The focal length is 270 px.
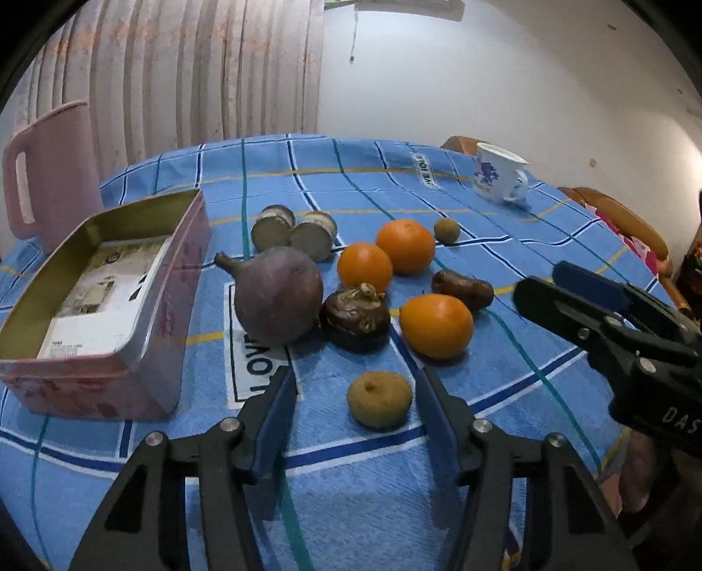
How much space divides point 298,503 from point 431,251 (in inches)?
7.27

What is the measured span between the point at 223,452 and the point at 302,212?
25.7 centimetres

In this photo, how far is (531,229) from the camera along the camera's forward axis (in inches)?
13.37

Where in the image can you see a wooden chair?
(623, 224)

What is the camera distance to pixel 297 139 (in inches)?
15.57

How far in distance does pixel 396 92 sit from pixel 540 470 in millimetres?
2748

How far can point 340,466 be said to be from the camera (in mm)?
96

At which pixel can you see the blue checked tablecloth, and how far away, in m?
[505, 246], 0.264 m

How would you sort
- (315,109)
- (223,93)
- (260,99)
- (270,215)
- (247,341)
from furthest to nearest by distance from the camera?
1. (315,109)
2. (260,99)
3. (223,93)
4. (270,215)
5. (247,341)

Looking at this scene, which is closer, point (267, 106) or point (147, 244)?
point (147, 244)

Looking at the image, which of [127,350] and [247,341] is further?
[247,341]

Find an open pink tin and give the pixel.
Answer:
(101, 303)

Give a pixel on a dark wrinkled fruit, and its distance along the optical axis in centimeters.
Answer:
(354, 319), 13.5 centimeters

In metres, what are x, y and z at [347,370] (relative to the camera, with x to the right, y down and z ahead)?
(-0.003, 0.034, 0.134)

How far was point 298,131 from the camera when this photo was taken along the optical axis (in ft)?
6.390

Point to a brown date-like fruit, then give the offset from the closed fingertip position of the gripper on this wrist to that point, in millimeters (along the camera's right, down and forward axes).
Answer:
(462, 288), offset (67, -44, 27)

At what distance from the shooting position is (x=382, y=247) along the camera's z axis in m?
0.196

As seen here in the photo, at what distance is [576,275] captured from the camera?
0.119 m

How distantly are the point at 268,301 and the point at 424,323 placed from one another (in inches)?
2.97

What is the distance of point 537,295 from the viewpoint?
0.099 m

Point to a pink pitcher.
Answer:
(48,176)

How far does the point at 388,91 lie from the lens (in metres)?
1.928

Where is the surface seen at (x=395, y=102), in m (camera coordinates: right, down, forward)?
(0.384, -1.857, 1.988)
